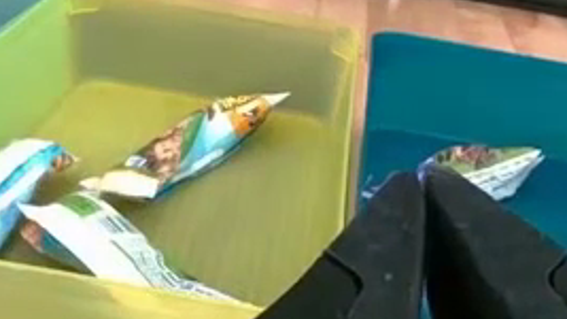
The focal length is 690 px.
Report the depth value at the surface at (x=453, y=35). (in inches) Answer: 25 inches
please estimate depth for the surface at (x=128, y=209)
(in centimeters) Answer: 35 centimeters
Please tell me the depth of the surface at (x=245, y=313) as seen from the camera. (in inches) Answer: 9 inches
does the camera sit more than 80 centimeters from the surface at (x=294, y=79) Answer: no
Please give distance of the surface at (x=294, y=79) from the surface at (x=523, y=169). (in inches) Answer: 6 inches
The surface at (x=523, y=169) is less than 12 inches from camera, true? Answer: no
